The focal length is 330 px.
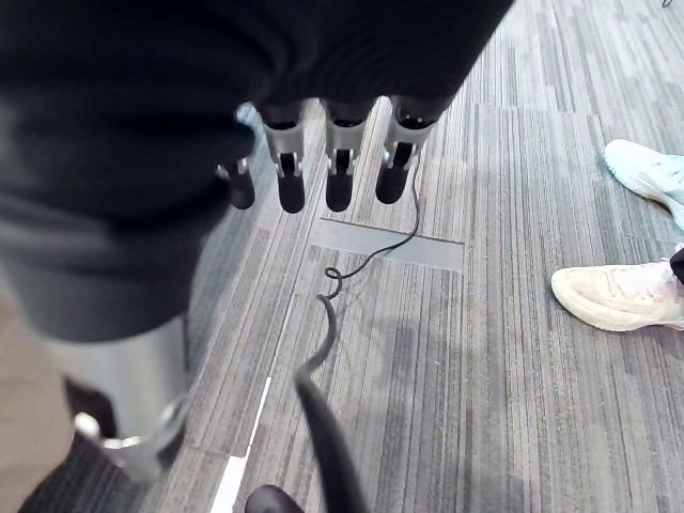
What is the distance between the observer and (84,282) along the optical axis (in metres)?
0.065

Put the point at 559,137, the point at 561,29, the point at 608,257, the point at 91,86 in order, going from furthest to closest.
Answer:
1. the point at 561,29
2. the point at 559,137
3. the point at 608,257
4. the point at 91,86

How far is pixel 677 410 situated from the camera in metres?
0.521

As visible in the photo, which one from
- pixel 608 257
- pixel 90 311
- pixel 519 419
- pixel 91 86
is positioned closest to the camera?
pixel 91 86

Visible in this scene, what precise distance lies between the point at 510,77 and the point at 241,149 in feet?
3.634

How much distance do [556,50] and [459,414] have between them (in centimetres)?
107.1

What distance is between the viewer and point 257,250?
691 mm

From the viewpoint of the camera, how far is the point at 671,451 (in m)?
0.494

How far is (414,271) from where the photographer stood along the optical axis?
2.156 feet

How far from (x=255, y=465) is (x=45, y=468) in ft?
0.843

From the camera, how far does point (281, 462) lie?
50.2cm

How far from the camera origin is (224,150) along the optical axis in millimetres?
70

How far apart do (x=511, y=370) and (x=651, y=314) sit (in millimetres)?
244

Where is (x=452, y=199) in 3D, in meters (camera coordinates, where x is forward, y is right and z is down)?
(0.739, 0.260, -0.169)

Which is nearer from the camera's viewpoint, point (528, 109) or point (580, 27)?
point (528, 109)

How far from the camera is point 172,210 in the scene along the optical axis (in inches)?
2.64

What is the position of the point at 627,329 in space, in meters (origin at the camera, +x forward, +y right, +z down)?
(0.573, 0.501, 0.092)

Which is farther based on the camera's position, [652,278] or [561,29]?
[561,29]

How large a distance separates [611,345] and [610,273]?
125 mm

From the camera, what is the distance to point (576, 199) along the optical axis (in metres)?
0.729

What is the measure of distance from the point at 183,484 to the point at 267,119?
54.9 cm

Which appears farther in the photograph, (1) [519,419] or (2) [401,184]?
(1) [519,419]

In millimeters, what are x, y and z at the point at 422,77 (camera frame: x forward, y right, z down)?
(77, 20, -46)
